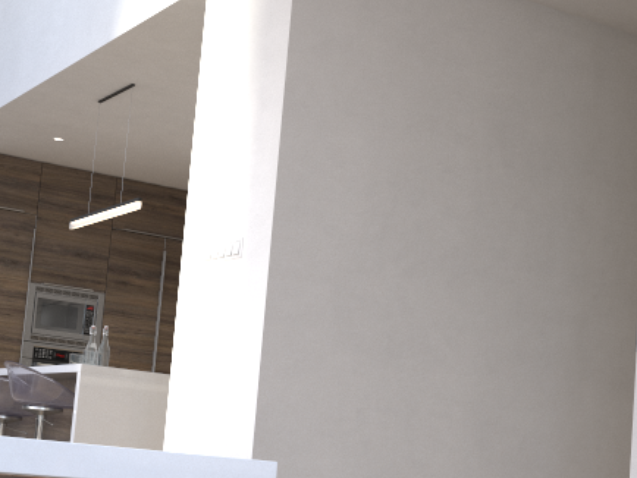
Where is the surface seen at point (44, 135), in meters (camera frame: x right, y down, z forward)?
(-1.84, -0.70, 8.69)

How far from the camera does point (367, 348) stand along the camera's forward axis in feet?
16.6

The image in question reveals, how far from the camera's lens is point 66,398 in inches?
251

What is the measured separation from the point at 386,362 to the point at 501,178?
3.20 ft

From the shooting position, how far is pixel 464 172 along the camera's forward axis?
5.40 meters

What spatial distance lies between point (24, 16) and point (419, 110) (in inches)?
138

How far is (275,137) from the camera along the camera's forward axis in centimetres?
497

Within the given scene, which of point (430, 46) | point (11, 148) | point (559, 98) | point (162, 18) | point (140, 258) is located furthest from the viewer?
point (140, 258)

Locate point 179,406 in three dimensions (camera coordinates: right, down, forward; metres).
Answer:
(-0.57, 0.69, 5.29)

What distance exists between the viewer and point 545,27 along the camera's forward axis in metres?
5.72

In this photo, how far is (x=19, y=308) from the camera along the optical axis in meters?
9.28

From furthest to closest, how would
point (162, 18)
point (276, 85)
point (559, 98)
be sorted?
1. point (162, 18)
2. point (559, 98)
3. point (276, 85)

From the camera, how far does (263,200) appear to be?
16.3 feet

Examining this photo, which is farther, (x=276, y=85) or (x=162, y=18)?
(x=162, y=18)

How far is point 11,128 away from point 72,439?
3.03 m

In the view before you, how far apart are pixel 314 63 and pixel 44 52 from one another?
2.91m

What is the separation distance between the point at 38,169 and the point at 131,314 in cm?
129

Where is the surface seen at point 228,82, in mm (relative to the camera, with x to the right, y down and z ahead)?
(-374, -642, 5390)

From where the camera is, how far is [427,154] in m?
5.31

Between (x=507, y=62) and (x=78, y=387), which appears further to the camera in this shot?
(x=78, y=387)

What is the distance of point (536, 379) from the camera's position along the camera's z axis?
18.0ft

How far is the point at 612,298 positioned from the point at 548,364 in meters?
0.48
